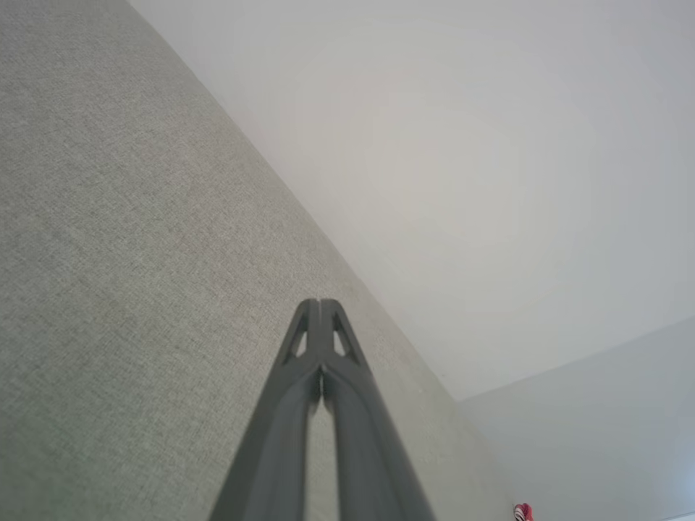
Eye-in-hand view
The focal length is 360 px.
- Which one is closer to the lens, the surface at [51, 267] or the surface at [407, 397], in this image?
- The surface at [51, 267]
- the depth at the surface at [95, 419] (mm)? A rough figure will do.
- 140 mm
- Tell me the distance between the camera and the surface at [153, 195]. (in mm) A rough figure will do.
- 223 mm
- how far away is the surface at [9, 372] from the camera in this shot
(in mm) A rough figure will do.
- 122 mm
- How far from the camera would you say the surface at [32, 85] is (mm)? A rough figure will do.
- 189 mm
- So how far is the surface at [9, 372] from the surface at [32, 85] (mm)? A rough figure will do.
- 175 mm
